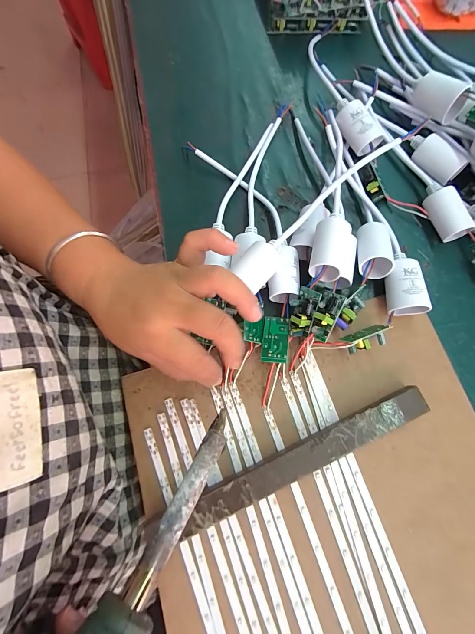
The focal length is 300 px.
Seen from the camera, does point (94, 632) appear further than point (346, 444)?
No

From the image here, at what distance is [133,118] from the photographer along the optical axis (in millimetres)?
736

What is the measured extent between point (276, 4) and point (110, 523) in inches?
20.40

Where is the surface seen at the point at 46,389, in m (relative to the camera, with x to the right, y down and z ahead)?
(-0.110, 0.041, 0.183)

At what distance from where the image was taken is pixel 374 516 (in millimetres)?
220

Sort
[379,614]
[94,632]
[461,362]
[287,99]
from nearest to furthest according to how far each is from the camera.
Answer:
[94,632] → [379,614] → [461,362] → [287,99]

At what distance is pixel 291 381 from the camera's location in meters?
0.244

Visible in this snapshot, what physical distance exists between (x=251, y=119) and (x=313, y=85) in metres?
0.075

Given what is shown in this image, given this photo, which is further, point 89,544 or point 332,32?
point 332,32

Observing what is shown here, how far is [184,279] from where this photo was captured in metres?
0.207

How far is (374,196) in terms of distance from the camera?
268 millimetres

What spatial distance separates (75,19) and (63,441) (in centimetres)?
162.3

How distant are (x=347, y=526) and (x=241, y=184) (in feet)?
0.975

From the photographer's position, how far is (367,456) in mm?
229

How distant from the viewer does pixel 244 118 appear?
0.304 m

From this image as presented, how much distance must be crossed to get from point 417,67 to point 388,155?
0.411ft

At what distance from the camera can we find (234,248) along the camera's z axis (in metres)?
0.205

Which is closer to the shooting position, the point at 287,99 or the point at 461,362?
the point at 461,362

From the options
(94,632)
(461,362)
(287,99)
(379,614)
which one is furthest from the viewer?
(287,99)

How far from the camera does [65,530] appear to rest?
0.177 metres

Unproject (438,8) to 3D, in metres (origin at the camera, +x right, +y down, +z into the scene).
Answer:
(0.233, -0.357, 0.308)

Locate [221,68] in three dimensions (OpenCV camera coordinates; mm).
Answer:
(-17, -280, 319)

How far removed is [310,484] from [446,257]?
0.748 ft
